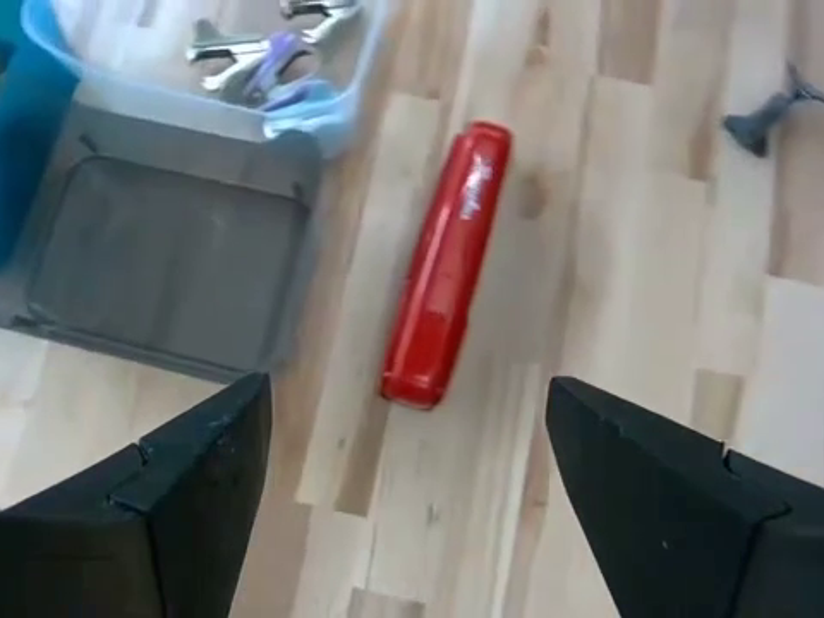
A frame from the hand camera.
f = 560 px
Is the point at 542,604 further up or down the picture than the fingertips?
down
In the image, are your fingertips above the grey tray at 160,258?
no
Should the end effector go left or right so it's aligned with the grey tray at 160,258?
left
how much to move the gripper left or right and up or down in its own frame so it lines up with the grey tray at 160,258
left by 14.3 centimeters, down by 3.5 centimeters
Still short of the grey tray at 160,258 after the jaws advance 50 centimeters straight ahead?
no
